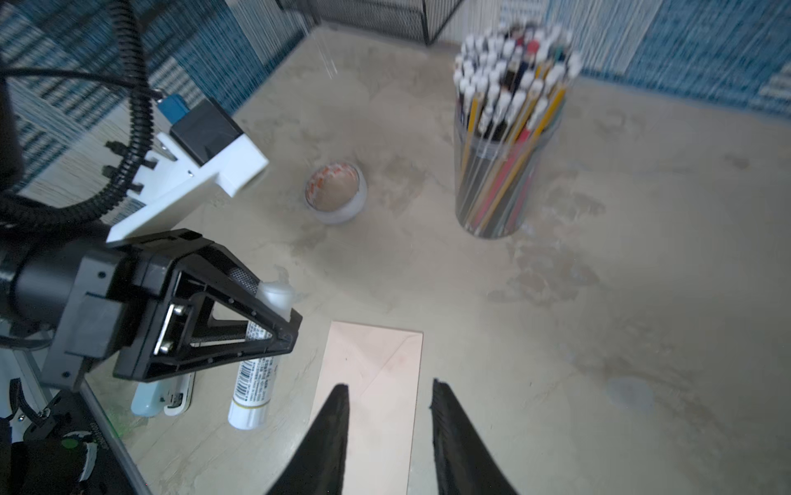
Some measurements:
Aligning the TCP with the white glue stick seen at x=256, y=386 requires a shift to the left.
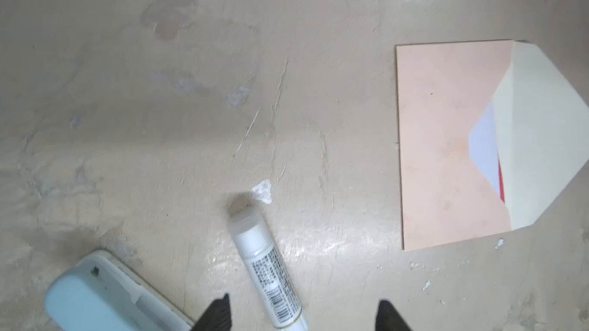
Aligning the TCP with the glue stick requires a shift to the left.
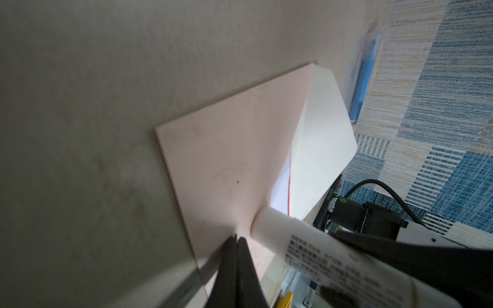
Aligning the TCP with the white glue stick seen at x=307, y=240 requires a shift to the right.
